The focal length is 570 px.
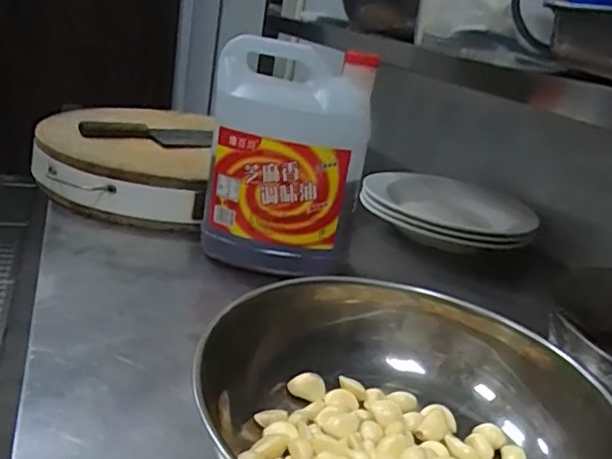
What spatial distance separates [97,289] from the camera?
2.180 feet

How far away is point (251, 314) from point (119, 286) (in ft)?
0.729

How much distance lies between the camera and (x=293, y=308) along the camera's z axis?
1.739ft

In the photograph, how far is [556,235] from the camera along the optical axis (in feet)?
3.142

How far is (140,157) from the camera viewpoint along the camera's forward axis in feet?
3.355

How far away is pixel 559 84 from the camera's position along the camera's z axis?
2.673 ft

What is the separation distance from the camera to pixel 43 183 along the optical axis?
92.2cm

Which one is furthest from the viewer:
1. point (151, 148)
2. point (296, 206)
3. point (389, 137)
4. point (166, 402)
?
point (389, 137)

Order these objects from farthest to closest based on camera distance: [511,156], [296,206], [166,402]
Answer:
1. [511,156]
2. [296,206]
3. [166,402]

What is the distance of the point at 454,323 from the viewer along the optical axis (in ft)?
1.761

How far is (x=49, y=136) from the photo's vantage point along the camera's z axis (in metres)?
0.976

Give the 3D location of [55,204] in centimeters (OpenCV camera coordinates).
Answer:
(-39.7, -3.9, 91.1)

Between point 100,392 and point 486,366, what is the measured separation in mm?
329

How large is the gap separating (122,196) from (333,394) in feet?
1.584

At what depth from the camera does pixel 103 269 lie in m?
0.721

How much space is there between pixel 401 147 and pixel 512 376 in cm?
118.1

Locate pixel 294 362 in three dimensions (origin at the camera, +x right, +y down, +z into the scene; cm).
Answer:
(-1.1, 12.3, 53.0)

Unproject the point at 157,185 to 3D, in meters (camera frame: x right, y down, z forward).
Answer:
(-0.215, -0.063, 0.827)

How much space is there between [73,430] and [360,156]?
453 mm

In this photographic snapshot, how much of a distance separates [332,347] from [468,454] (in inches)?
5.83

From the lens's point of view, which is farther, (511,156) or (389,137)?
(389,137)

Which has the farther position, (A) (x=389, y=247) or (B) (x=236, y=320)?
(A) (x=389, y=247)
